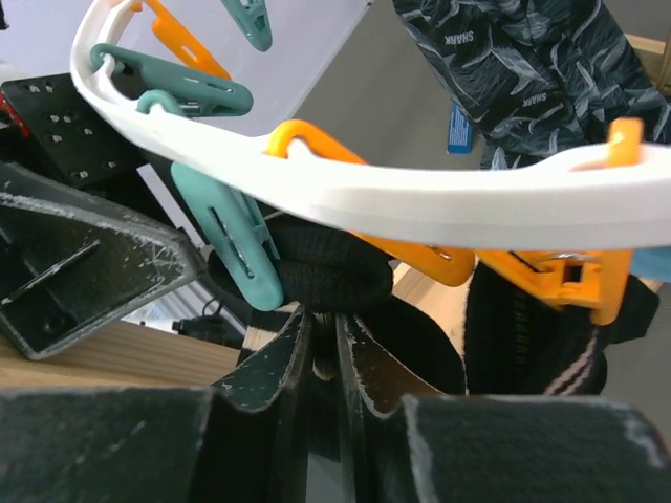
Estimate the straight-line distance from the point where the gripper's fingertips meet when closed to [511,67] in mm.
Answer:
379

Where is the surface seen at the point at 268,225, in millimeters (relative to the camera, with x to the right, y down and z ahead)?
(-23, -10, 143)

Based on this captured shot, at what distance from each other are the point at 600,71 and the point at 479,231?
0.47m

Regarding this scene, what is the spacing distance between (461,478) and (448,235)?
67 millimetres

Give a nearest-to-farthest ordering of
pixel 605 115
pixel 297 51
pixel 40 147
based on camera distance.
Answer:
pixel 40 147 < pixel 605 115 < pixel 297 51

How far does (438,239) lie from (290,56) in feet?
2.88

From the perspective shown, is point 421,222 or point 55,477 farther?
point 421,222

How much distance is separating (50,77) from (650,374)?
0.56m

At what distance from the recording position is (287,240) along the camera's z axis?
140 millimetres

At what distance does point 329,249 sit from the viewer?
0.14 m

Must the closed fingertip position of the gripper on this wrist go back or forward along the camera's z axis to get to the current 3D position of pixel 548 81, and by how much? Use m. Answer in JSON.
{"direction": "forward", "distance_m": 0.269}

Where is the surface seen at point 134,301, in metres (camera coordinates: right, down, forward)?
(-0.063, 0.014, 0.128)

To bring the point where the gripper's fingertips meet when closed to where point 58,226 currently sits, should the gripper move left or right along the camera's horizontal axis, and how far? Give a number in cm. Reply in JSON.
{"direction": "left", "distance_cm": 8.3}

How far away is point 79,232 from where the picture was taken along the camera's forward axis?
0.407ft

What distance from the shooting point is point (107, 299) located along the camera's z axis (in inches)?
5.20

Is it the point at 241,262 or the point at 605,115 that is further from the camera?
the point at 605,115

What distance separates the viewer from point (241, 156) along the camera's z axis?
0.378 ft

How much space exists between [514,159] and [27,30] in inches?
26.75

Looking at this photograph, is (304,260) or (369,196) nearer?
(369,196)

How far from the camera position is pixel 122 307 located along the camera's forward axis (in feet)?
0.43

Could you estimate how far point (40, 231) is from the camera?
0.13 meters

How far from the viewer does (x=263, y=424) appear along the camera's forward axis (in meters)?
0.05

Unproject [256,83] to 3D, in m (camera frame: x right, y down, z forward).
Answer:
(-0.161, -0.351, 0.835)

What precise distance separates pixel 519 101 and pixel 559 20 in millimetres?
78

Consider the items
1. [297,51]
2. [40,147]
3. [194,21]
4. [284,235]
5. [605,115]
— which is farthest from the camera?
[297,51]

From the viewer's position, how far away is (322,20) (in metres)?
0.87

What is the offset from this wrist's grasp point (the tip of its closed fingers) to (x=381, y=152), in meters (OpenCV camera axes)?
(0.081, -0.193, 0.545)
